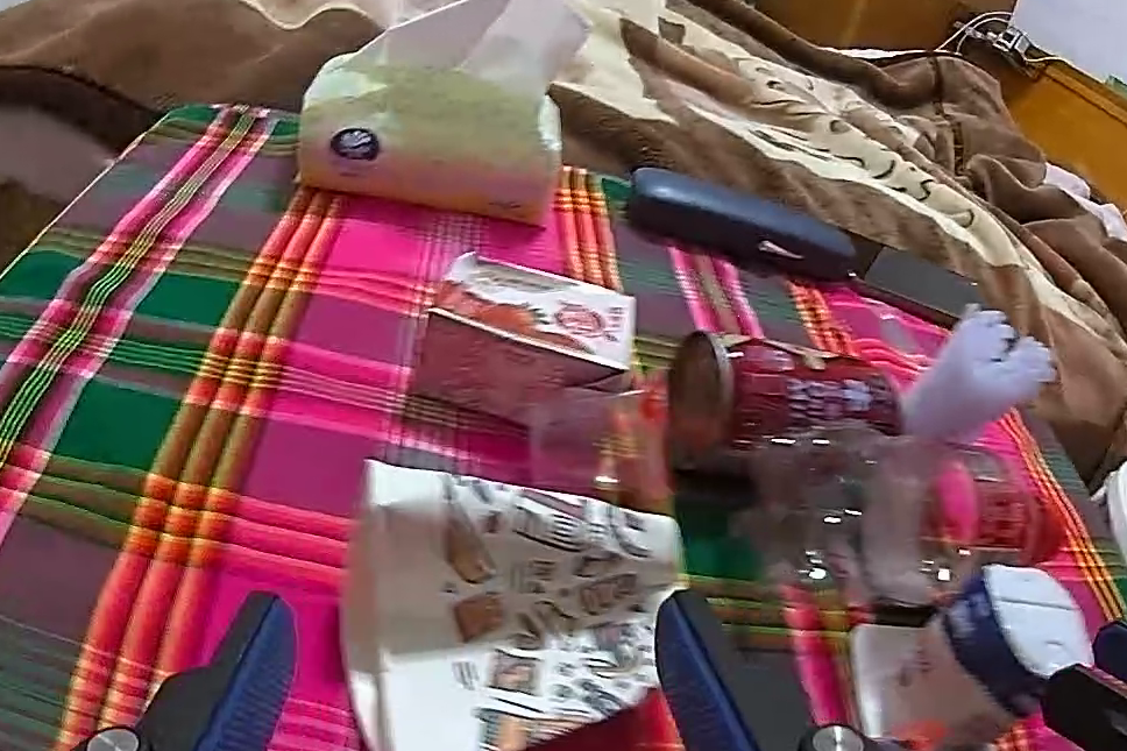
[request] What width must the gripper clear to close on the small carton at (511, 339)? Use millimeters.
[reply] 68 millimeters
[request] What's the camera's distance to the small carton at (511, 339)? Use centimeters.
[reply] 23.1 centimeters
